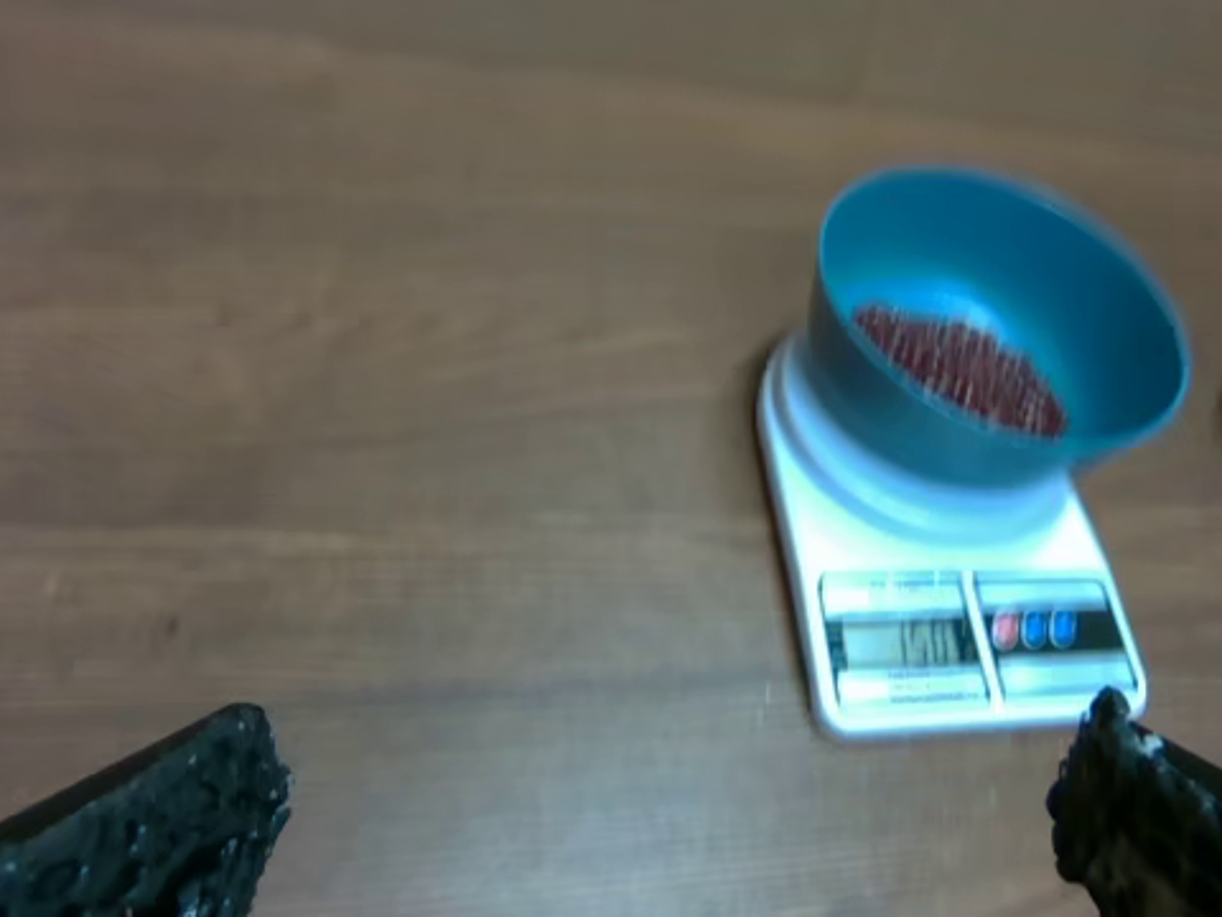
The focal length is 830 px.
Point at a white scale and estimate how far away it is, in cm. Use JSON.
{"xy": [966, 635], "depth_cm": 35.0}
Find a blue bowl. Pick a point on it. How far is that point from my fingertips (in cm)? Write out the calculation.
Where the fingertips would meet: pixel (681, 753), depth ≈ 9.5 cm
Blue bowl: pixel (953, 243), depth ≈ 42.6 cm
Ahead = object depth - fingertip depth = 42.6 - 9.5 = 33.1 cm
Right of the fingertips ≈ 13.7 cm
Down from the fingertips ≈ -14.6 cm
Distance = √(ahead² + right² + down²) = √(33.1² + 13.7² + (-14.6)²) = 38.7 cm
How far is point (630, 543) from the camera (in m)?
0.361
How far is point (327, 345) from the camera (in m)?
0.384
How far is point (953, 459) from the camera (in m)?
0.345
